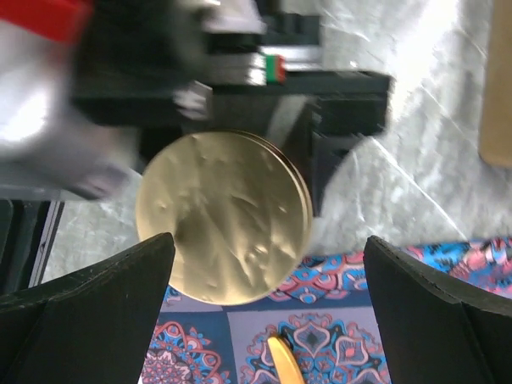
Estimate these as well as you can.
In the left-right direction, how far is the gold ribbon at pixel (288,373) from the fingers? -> 1.3cm right or so.
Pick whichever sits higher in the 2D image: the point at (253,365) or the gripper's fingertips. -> The gripper's fingertips are higher in the 2D image.
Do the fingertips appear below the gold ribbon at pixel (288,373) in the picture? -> No.
